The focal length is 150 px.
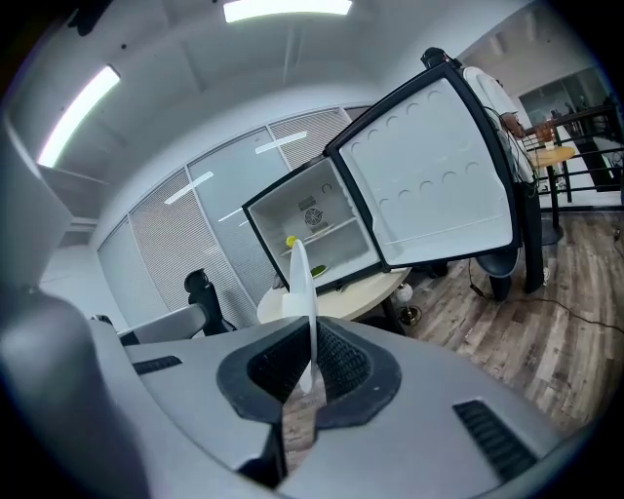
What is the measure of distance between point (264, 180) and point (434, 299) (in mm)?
2047

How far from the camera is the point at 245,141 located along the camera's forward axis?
4.787 feet

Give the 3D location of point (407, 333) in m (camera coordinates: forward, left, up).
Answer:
(0.906, -0.708, -0.662)

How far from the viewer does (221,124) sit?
1.36 m

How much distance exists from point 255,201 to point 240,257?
1153 millimetres

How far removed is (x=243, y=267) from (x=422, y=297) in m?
1.81

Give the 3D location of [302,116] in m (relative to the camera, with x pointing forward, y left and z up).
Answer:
(1.570, 0.139, 1.714)

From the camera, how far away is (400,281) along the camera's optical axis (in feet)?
1.45

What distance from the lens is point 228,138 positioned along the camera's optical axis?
138.8cm

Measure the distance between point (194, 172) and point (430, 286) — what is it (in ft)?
9.31

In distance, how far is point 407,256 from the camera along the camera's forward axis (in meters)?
0.38

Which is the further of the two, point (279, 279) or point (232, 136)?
point (232, 136)

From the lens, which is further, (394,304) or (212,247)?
(212,247)

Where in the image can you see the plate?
(300, 278)

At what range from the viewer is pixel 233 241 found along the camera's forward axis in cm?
148.1

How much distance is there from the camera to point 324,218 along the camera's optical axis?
2.345 ft

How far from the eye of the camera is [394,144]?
29.3 centimetres

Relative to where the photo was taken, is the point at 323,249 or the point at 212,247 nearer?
the point at 323,249
